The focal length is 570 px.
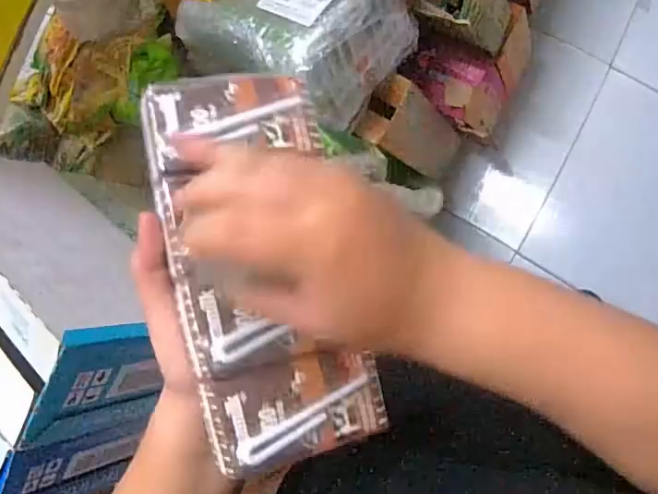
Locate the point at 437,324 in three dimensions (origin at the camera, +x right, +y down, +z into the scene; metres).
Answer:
(0.050, 0.035, 0.255)

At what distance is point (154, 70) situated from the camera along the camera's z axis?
0.887 meters

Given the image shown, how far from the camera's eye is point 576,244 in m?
1.302

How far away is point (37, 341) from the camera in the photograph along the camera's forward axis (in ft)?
1.439

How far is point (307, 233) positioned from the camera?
0.214m

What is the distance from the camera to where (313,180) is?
0.736 feet

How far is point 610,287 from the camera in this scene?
49.07 inches

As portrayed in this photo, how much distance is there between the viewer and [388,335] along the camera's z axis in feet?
0.806

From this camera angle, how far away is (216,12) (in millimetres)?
768

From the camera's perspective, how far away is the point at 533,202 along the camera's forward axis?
1345mm

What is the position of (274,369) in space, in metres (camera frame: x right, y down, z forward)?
(-0.026, 0.058, 0.266)

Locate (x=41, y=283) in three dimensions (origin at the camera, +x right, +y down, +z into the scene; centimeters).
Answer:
(-25.3, 3.2, 45.6)
